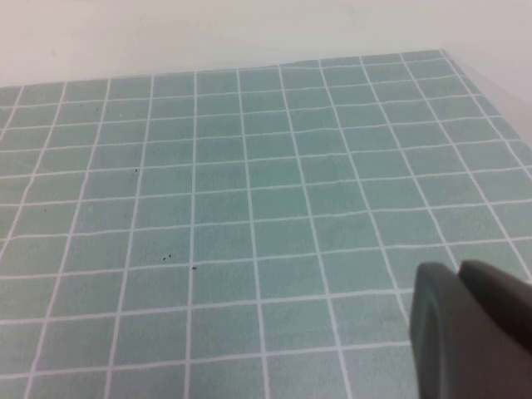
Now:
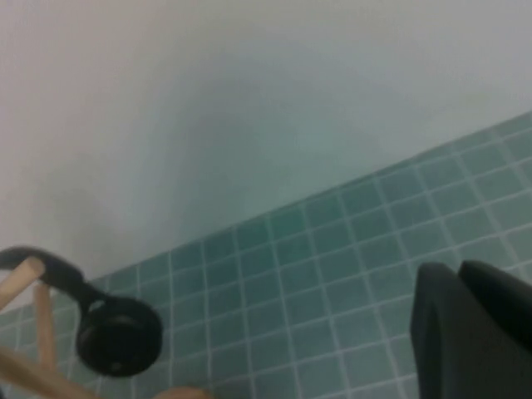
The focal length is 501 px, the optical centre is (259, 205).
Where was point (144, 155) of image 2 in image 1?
out of view
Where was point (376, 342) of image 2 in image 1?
[178, 193]
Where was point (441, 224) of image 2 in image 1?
[281, 115]
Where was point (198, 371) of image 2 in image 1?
out of view
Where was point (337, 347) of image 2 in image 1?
[133, 192]
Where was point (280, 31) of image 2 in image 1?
out of view
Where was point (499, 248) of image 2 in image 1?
[329, 139]
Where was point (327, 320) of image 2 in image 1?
[131, 170]
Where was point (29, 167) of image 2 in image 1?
out of view
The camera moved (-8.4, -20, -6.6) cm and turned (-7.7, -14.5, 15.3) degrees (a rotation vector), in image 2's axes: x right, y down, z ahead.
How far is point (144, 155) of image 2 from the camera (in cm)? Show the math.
Same point in image 1: out of view, so can't triangulate
Estimated depth: about 56.5 cm
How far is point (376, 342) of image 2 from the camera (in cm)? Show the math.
Same point in image 1: (178, 193)
Lens distortion: small
Corrected for the turn = (178, 193) rotated by (7.7, 14.5, -15.3) degrees = (295, 131)
Parallax in y = 131 - 342 = -211 px
Pixels from centre = 131 - 205 = -74 px
Depth = (focal length * move down - pixels from centre * move ahead) / parallax = (501 * (-20) - (-74) * (-6.6)) / (-211) = (-10020 - 488.4) / (-211) = -10508.4 / (-211) = 49.8 cm
